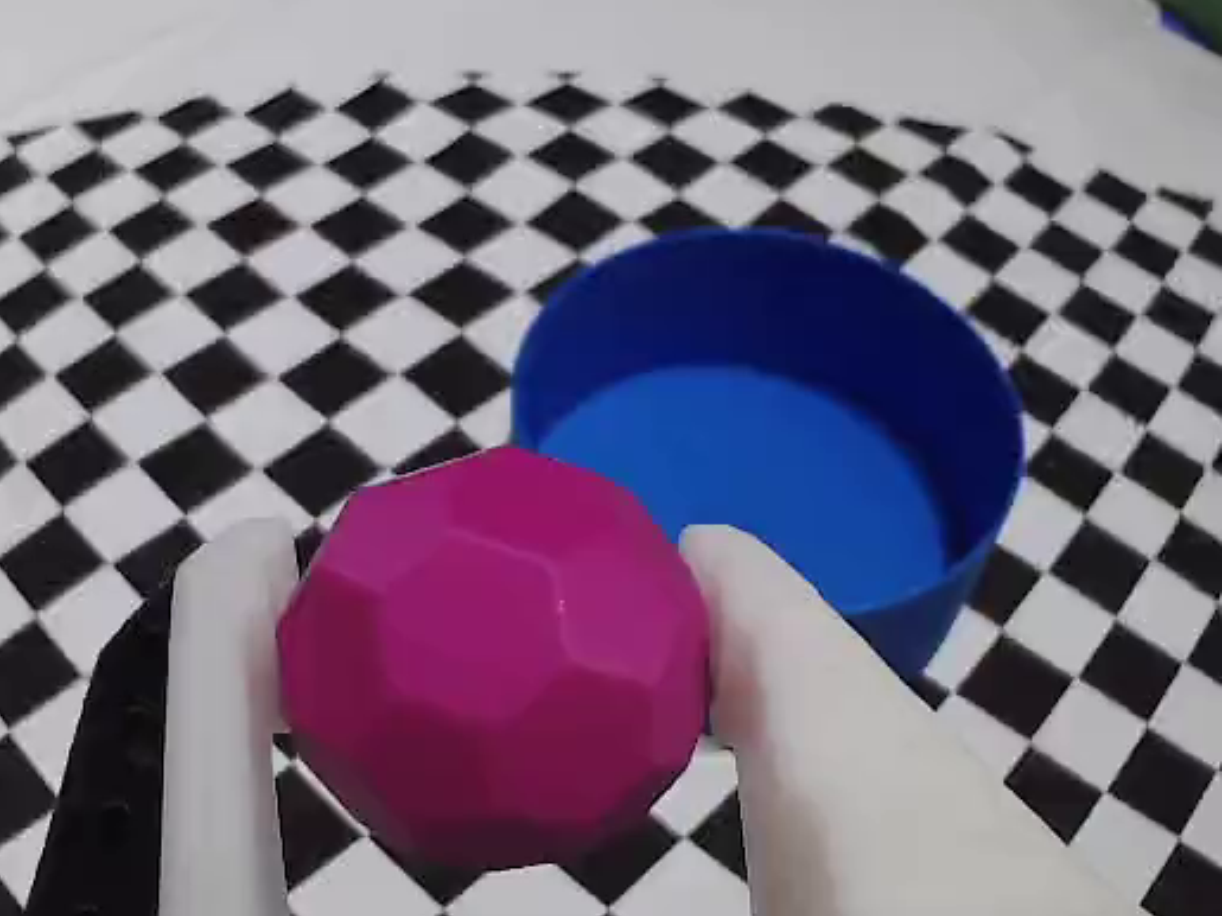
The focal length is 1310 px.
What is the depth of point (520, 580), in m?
0.100
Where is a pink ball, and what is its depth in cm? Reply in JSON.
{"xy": [492, 632], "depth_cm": 9.8}
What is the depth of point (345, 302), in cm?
31.5
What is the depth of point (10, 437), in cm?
27.8
